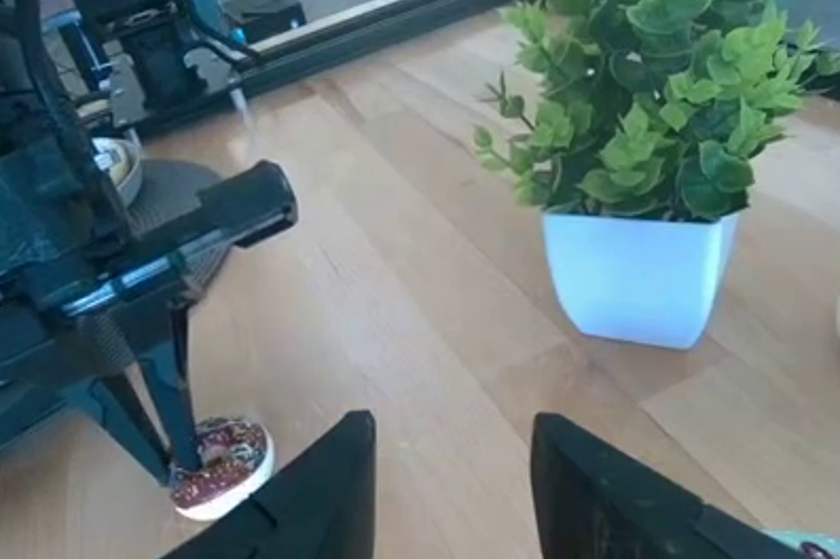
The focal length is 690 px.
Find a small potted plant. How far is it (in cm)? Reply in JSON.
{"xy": [661, 56], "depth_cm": 21.0}
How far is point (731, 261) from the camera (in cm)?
31.7
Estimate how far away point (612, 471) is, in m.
0.084
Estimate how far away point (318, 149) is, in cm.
52.8
